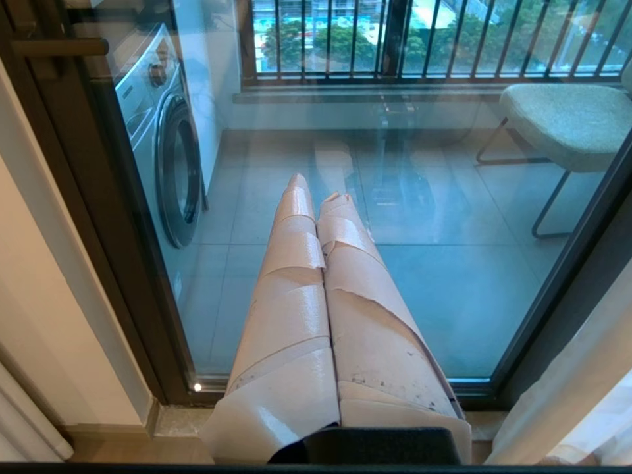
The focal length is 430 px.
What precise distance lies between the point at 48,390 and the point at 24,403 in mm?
68

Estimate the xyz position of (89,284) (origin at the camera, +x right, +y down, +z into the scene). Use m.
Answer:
(-0.442, 0.093, 0.791)

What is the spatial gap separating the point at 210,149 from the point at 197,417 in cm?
85.5

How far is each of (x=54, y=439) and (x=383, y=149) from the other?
1034 millimetres

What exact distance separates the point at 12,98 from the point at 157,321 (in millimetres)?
552

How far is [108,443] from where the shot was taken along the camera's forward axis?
43.70 inches

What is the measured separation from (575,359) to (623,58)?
51.4cm

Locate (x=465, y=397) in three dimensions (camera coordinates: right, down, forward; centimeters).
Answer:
(42.1, 45.8, 124.0)

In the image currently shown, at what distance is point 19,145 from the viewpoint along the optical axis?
575mm

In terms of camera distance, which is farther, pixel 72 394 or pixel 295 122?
pixel 72 394

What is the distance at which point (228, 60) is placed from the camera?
62.3cm

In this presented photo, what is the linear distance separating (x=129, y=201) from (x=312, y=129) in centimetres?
33.8

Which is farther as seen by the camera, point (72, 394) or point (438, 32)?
point (72, 394)

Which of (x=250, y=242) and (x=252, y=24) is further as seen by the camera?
(x=250, y=242)

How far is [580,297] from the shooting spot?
87.0cm

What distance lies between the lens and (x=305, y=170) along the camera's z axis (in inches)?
29.75

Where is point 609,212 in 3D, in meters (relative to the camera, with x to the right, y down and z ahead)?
(0.488, -0.040, 0.752)

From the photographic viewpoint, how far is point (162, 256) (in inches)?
33.57

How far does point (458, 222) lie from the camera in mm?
844

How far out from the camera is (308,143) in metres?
0.72

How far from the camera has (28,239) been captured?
63.5cm
